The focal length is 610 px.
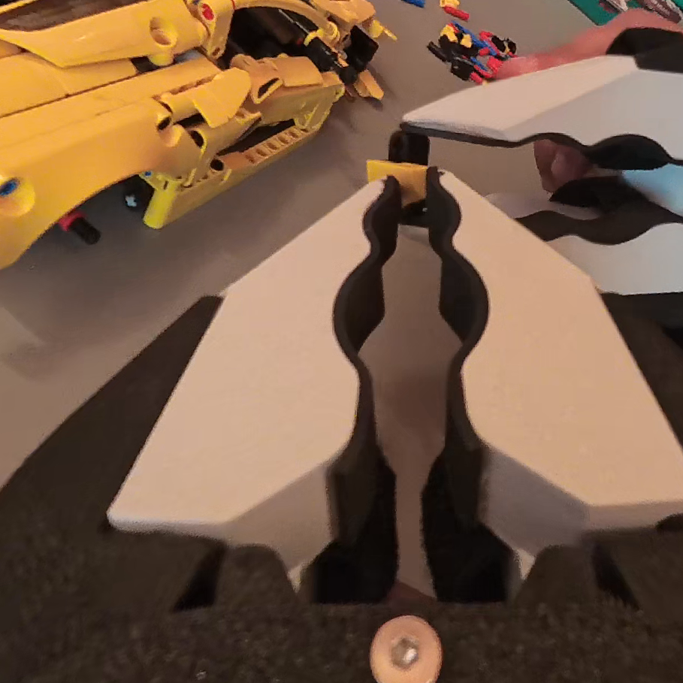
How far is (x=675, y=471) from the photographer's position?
0.223 feet

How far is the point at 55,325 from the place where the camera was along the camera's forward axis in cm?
18.0

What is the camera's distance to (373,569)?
18.5cm

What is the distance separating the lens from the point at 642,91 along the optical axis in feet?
0.485

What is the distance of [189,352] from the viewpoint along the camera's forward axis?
0.293 ft

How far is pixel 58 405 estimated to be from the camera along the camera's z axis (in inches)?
6.71
